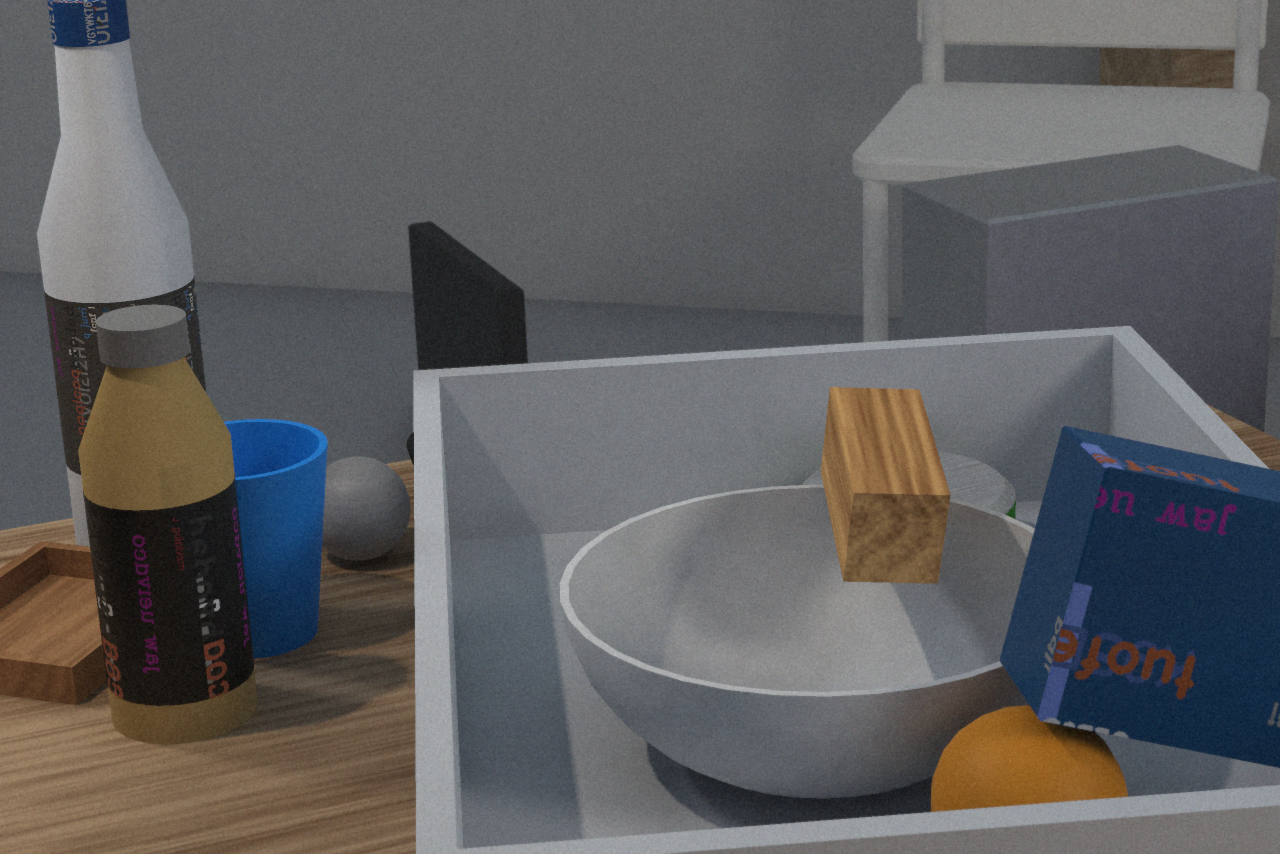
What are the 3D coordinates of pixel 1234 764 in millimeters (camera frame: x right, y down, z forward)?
(196, 111, 773)

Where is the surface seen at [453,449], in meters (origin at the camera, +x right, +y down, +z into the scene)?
(-0.077, 0.009, 0.964)

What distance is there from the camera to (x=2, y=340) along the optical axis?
3615 mm

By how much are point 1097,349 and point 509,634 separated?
0.278 m

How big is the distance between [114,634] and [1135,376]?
414 mm

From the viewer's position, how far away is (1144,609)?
0.658m

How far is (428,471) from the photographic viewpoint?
85.2 centimetres

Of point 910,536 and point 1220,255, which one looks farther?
point 1220,255

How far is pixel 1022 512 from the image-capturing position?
98.4 cm

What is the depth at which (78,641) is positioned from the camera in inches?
35.29

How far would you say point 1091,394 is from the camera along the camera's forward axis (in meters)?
0.982

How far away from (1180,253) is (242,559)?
5.392 feet

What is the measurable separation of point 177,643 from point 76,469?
18.0cm

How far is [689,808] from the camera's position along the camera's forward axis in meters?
0.759

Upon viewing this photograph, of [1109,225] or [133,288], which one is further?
[1109,225]

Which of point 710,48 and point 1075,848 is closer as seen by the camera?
point 1075,848

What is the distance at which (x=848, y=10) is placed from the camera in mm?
3426

